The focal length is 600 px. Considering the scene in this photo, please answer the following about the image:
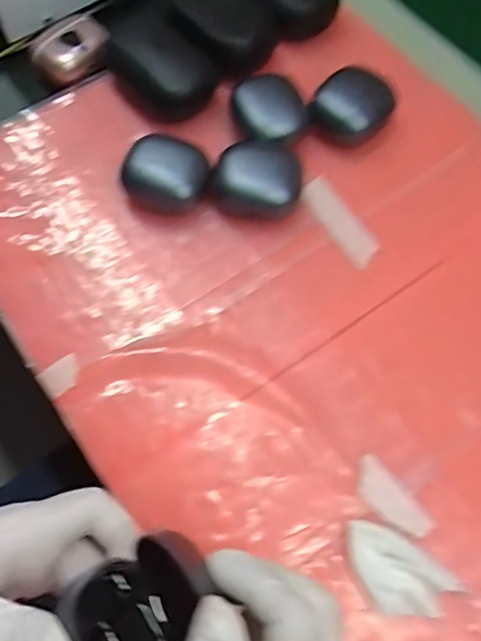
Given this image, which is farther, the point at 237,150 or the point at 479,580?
the point at 237,150

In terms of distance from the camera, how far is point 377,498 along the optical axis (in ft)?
1.092

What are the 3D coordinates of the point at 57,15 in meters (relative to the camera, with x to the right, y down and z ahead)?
(-0.143, -0.239, 0.462)

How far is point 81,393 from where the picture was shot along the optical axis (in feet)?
1.152

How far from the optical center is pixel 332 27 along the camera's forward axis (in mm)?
455

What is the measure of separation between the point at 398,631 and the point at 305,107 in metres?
0.324

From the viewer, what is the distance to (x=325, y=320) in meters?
0.374

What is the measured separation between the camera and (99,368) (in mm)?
358

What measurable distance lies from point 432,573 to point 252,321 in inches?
6.50

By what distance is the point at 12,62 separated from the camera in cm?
46.0

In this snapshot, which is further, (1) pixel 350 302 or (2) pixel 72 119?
(2) pixel 72 119

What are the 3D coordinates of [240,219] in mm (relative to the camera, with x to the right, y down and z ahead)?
(0, -66, 396)

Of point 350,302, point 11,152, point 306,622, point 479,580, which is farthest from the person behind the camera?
point 11,152

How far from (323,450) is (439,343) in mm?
97

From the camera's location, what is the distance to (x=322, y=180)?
1.342ft

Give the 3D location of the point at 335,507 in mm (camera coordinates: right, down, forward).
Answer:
(51, 100, 330)

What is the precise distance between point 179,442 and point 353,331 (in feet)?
0.407

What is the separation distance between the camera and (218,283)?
383 mm

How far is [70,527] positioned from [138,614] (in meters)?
0.045

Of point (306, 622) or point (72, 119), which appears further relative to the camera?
point (72, 119)

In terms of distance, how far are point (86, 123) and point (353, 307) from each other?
22.9 centimetres

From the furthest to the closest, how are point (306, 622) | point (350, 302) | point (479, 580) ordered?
point (350, 302) → point (479, 580) → point (306, 622)

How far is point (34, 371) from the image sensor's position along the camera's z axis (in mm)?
359
